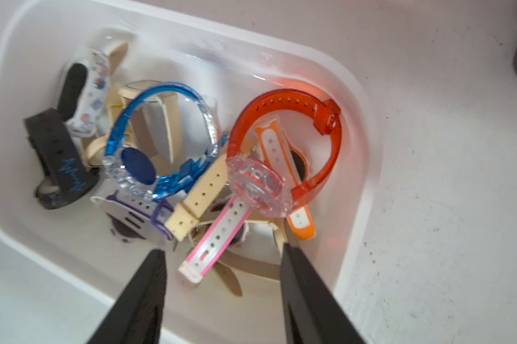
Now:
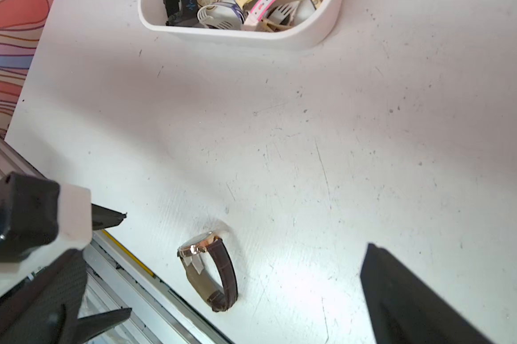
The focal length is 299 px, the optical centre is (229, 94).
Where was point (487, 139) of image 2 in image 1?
out of view
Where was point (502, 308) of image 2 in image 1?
out of view
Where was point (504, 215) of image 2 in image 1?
out of view
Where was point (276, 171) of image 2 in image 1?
out of view
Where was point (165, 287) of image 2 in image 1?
out of view
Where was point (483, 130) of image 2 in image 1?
out of view
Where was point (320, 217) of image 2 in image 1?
out of view
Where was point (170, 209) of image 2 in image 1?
out of view
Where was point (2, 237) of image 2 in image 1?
moved
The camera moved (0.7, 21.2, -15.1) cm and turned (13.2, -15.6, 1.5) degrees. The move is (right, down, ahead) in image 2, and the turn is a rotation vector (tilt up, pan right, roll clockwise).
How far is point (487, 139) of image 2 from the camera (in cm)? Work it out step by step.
In image 1: out of view, so can't triangulate
Estimated depth: about 22.8 cm
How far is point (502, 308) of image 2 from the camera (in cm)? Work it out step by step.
In image 1: out of view, so can't triangulate
Estimated depth: about 20.3 cm
